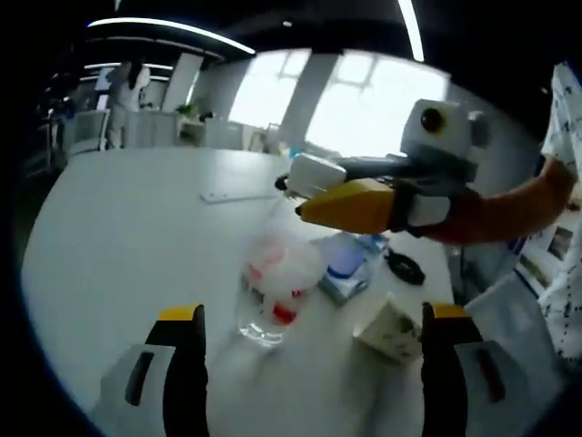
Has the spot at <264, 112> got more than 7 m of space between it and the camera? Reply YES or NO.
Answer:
NO
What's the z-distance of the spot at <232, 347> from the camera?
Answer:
The camera is 15.0 cm from the spot at <232, 347>.
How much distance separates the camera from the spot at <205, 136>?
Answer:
That's 122.4 cm.
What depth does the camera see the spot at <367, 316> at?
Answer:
Its depth is about 25.2 cm.
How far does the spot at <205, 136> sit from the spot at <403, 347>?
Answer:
That's roughly 161.3 cm.
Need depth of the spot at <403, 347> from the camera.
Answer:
Looks like 16.4 cm.
